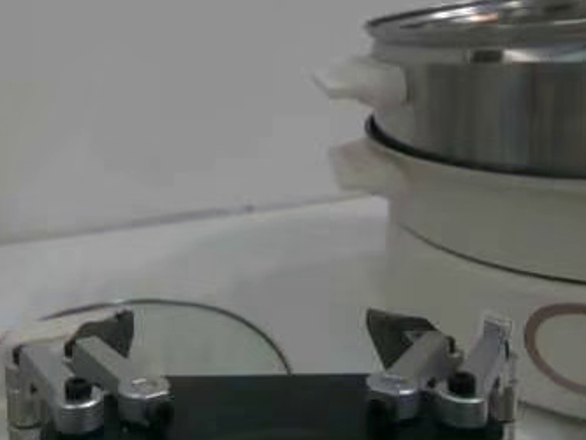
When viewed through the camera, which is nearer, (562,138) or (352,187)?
(562,138)

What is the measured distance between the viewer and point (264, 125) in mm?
674

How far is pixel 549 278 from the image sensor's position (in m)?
0.32

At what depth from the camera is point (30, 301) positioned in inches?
20.80

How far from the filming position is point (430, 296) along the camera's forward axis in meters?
0.38

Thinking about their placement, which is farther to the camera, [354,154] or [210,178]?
[210,178]

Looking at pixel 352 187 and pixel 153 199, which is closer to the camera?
pixel 352 187

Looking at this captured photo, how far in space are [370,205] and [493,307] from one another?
0.36 m

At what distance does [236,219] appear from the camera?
686 millimetres

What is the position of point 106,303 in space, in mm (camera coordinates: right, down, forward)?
(-171, 77, 518)

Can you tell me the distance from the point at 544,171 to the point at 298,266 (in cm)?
29.8

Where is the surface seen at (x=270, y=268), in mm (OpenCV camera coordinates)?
(-24, 46, 561)

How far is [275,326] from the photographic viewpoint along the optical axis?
1.533ft

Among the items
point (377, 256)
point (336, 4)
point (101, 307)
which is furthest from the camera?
point (336, 4)

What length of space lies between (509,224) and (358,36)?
0.40 meters

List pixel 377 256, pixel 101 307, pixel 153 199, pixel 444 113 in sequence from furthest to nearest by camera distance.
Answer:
pixel 153 199, pixel 377 256, pixel 101 307, pixel 444 113

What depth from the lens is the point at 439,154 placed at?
1.106 feet

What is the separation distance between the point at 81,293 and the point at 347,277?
251 mm

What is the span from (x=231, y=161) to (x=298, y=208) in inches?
3.86

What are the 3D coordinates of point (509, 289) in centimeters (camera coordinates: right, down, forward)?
(11.6, 3.7, 33.3)

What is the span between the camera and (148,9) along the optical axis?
23.94 inches

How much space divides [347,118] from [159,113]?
22.0 centimetres

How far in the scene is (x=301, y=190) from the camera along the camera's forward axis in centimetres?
70.8
